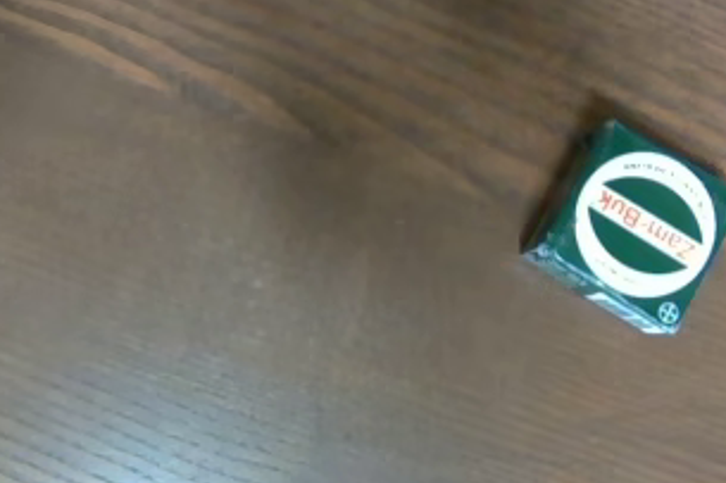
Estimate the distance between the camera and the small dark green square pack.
12 inches.

